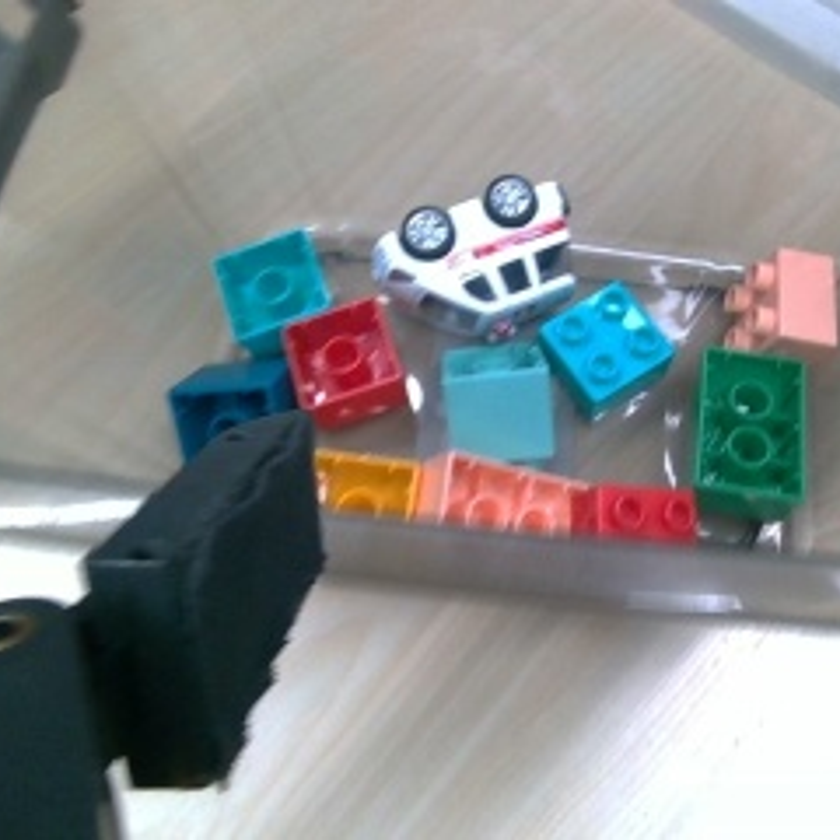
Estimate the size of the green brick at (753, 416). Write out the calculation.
Real size ≈ 5.1 cm
Edges: (748, 515), (757, 354)
Size in the image = √((757 − 748)² + (515 − 354)²) = 161 px
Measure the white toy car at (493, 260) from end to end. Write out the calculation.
Real size ≈ 5.9 cm
Edges: (393, 298), (569, 232)
Size in the image = √((569 − 393)² + (298 − 232)²) = 188 px
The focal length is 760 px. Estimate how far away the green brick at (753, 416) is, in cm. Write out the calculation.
Depth = focal length × real size / size in the image = 760 × 5.1 / 161 = 24.1 cm
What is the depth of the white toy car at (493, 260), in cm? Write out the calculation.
Depth = focal length × real size / size in the image = 760 × 5.9 / 188 = 23.9 cm
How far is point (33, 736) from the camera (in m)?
0.05
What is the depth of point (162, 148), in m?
0.22
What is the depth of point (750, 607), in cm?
11.1
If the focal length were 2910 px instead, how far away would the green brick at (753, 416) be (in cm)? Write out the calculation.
Depth = focal length × real size / size in the image = 2910 × 5.1 / 161 = 92.2 cm
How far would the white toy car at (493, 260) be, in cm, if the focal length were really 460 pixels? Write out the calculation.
Depth = focal length × real size / size in the image = 460 × 5.9 / 188 = 14.4 cm
